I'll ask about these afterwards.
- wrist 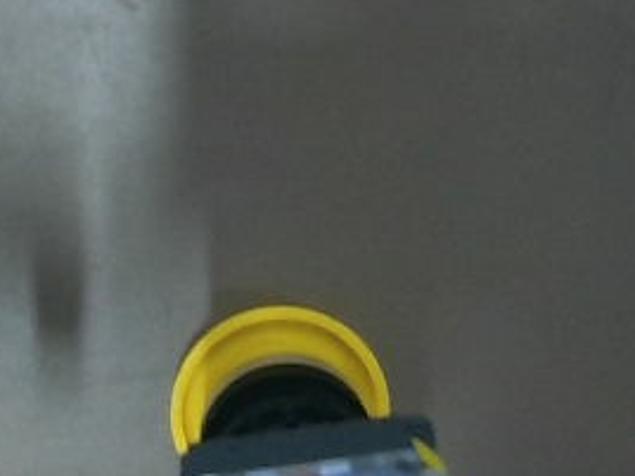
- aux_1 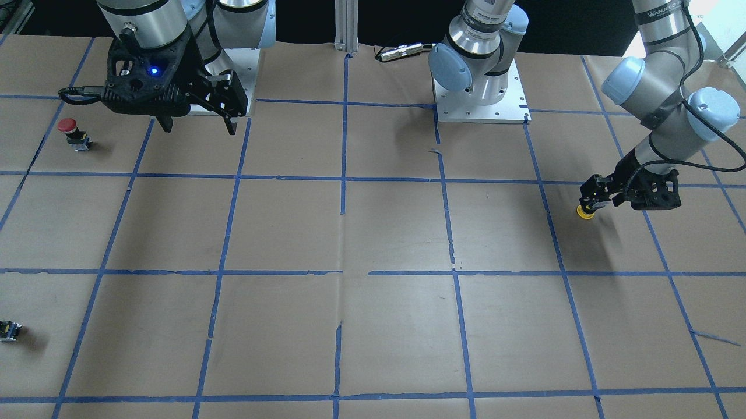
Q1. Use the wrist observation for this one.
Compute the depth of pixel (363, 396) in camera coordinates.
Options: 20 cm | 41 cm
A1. 20 cm

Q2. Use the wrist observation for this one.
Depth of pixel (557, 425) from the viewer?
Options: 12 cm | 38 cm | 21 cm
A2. 21 cm

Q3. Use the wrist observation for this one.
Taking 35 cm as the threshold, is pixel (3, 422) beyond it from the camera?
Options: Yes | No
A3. No

